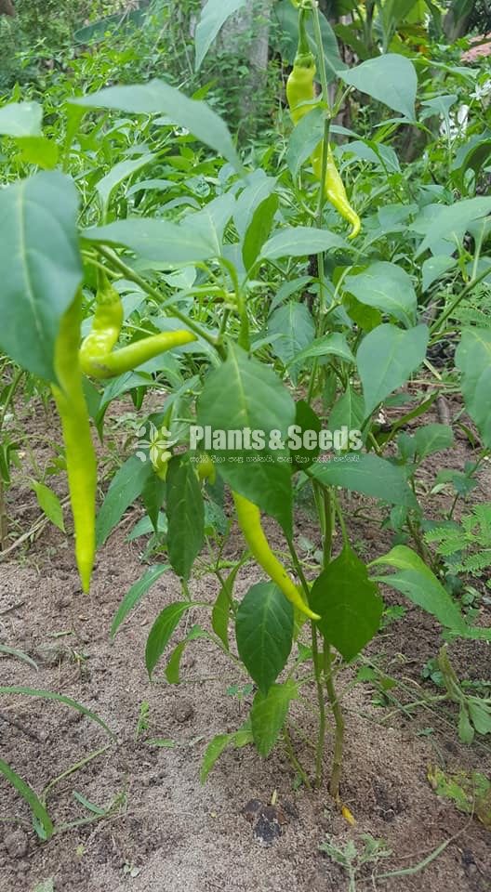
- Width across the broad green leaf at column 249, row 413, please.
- 4.1 centimetres
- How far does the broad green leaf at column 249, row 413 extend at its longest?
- 8.7 centimetres
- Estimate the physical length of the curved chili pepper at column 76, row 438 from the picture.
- 14.0 centimetres
